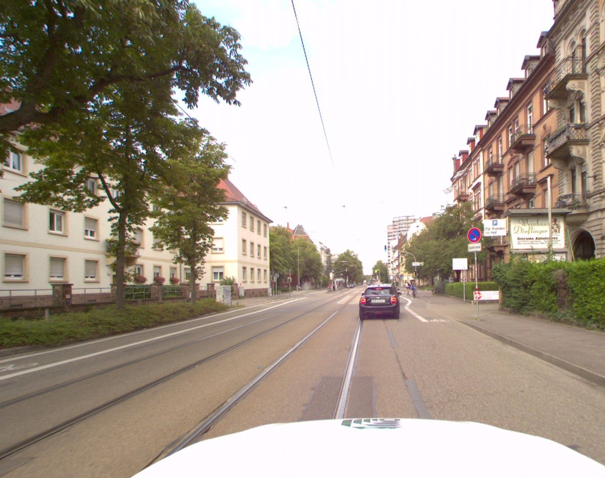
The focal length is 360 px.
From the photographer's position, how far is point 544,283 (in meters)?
11.3

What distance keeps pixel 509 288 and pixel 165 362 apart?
13.6 metres

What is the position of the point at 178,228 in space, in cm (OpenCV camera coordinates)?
(-660, -45, 2187)

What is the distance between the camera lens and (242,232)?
4148 centimetres

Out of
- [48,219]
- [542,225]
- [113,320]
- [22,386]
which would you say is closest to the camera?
[22,386]

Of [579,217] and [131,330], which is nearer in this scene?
[131,330]

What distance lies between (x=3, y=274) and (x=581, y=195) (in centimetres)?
3219

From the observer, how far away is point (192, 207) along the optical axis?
21.6m

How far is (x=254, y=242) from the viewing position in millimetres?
45357

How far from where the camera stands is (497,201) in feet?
104

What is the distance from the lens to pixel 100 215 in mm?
30086

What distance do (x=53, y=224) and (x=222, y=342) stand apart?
21.5 metres

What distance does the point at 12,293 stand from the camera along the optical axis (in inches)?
904

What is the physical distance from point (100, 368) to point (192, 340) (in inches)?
140

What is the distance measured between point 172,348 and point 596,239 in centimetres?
2032

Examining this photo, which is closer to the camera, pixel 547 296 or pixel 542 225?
pixel 547 296

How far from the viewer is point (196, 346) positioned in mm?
9661

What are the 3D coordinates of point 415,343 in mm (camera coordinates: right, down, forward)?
(2830, 2560, 8415)

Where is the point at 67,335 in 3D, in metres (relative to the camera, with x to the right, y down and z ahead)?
(-6.64, 2.82, 11.60)

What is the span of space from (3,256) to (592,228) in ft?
105

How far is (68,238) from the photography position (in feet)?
89.0

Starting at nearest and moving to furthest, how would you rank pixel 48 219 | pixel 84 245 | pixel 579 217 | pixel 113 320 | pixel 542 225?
pixel 113 320 → pixel 542 225 → pixel 579 217 → pixel 48 219 → pixel 84 245
